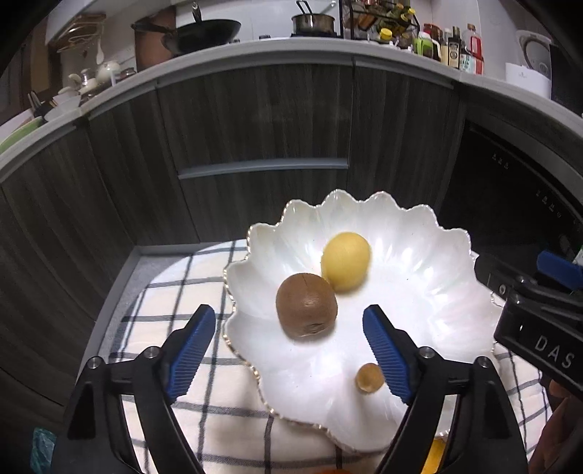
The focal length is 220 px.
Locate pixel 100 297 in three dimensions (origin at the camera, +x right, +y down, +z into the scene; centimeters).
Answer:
(-78.6, 20.5, 66.9)

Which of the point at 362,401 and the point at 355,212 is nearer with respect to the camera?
the point at 362,401

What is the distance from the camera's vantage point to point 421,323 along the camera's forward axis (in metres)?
0.210

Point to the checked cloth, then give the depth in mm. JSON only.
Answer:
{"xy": [190, 280], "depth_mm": 278}

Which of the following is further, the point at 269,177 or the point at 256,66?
the point at 269,177

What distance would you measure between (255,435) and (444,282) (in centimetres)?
26.7

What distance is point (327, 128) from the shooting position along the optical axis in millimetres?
602

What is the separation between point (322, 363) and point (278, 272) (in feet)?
0.363

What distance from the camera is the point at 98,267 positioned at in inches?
26.69

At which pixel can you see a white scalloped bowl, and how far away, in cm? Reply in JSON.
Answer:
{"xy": [418, 302], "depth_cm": 23.0}

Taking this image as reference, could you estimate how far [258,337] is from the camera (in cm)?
18.6

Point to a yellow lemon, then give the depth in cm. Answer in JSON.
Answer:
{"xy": [346, 261], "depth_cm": 21.6}

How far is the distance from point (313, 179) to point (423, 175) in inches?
16.33

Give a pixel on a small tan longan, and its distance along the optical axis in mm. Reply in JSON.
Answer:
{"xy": [369, 377], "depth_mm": 157}

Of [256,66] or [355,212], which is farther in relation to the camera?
[256,66]

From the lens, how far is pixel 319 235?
11.17 inches

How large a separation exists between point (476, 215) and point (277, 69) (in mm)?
748

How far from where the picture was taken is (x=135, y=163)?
645 mm

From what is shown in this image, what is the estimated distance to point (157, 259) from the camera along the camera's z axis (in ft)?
3.240

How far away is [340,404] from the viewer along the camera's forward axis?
0.154 meters

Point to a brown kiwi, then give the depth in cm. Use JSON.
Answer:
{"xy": [306, 311], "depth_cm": 18.5}

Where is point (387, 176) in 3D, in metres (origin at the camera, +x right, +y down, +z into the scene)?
(0.344, -0.252, 0.705)
